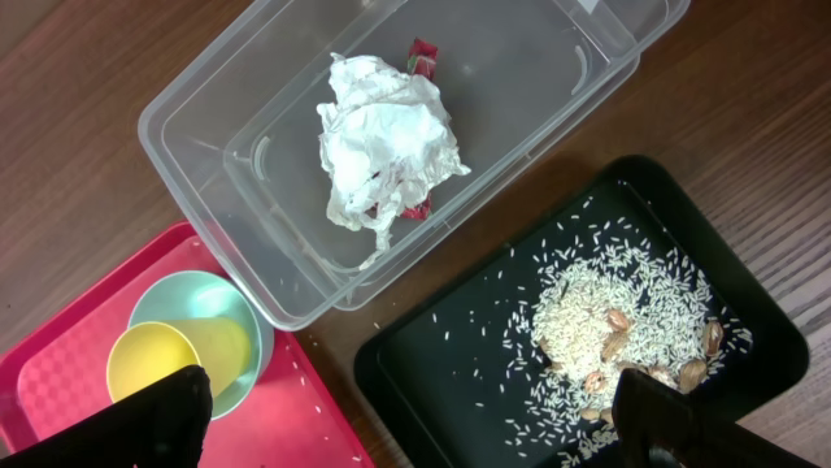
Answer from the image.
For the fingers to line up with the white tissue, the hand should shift 20 mm left.
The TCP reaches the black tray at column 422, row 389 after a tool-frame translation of 8 mm right, 192 mm down and 192 mm forward.
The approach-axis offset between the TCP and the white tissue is 241 mm.
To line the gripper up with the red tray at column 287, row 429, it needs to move 109 mm left.
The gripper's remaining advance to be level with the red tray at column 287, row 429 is 188 mm.
